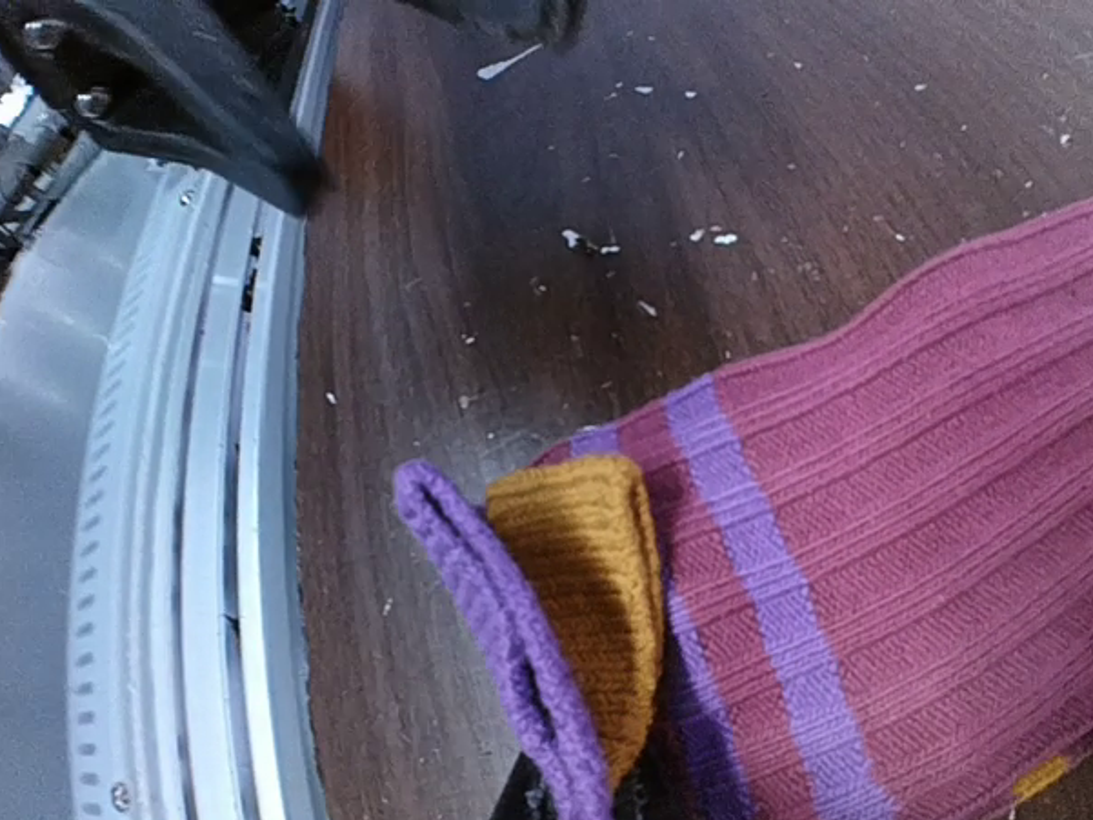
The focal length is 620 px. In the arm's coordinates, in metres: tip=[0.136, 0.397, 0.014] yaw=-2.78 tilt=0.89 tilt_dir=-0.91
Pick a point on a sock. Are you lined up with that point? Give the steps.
Sock: pixel (902, 504)
Spot straight below the gripper: (605, 759)
Offset right in the image: about 0.053 m
Offset up in the image: about 0.036 m
Image right, in the arm's axes = (cos(yaw), sin(yaw)) = (cos(-2.78), sin(-2.78)) = (-0.935, -0.354)
Image up, in the arm's axes = (-sin(yaw), cos(yaw)) = (0.354, -0.935)
Move = offset right * image right + offset up * image up = 0.053 * (-0.935, -0.354) + 0.036 * (0.354, -0.935) = (-0.037, -0.052) m
New position = tip + move = (0.136, 0.397) + (-0.037, -0.052) = (0.099, 0.345) m
Distance to move = sqrt((-0.037)^2 + (-0.052)^2) = 0.064 m
Lined up (within 0.02 m)? 0.064 >= 0.02, so no
